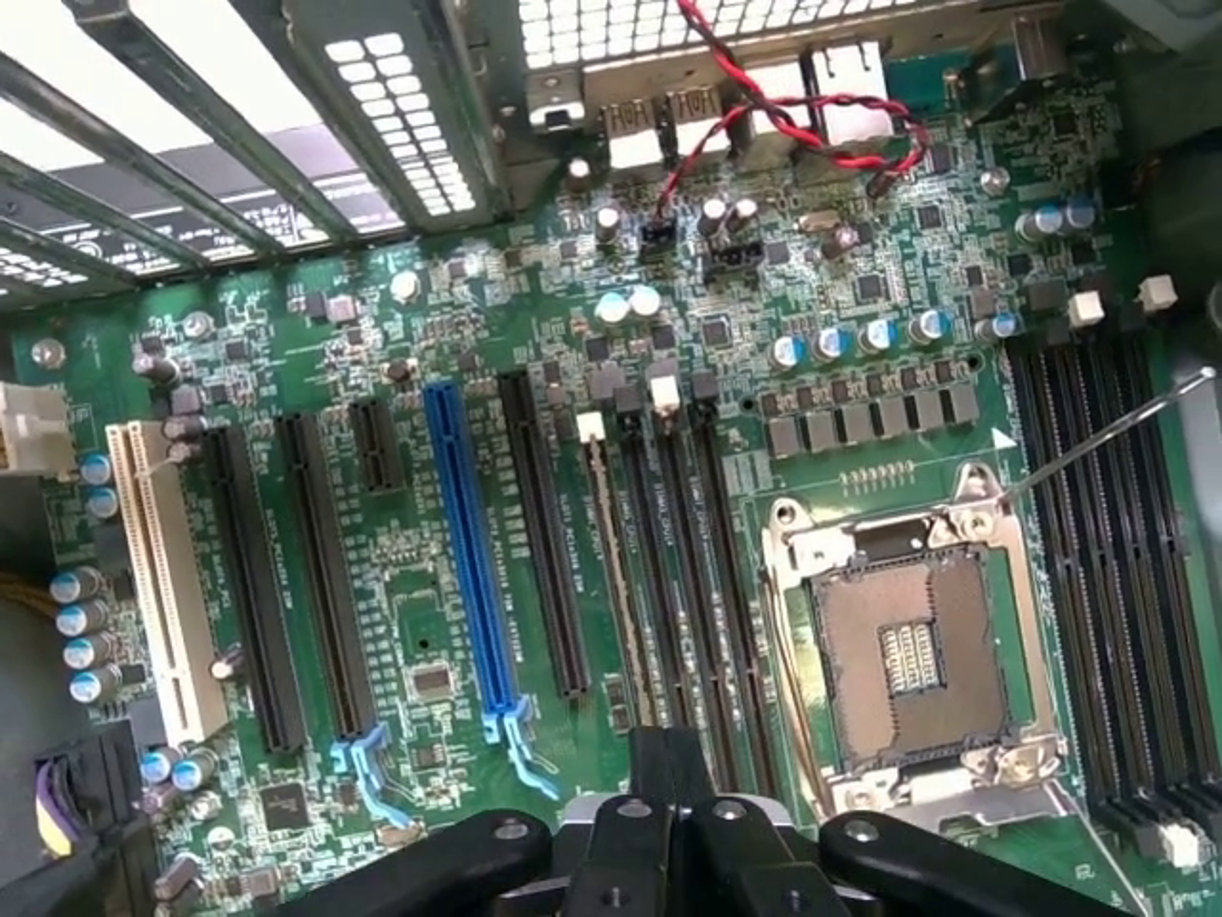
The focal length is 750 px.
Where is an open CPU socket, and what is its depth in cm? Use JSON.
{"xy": [911, 648], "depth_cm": 21.6}
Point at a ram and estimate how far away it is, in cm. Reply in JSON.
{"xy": [613, 575], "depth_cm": 21.3}
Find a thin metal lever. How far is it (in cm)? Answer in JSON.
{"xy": [1070, 457], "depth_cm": 18.1}
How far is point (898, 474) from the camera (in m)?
0.22
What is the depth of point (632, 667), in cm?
21.3
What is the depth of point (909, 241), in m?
0.22
